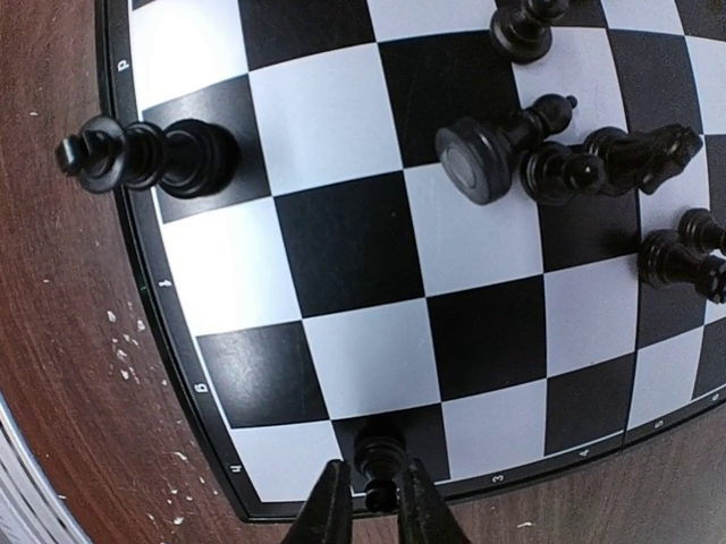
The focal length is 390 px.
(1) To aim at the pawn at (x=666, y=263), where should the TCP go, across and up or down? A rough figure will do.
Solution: 8 cm to the right, then 6 cm up
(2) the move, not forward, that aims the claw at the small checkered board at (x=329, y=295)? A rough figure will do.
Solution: 1 cm to the left, then 4 cm up
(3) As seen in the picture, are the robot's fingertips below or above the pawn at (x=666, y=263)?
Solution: below
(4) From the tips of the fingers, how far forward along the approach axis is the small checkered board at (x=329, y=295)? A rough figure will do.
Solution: approximately 2 cm
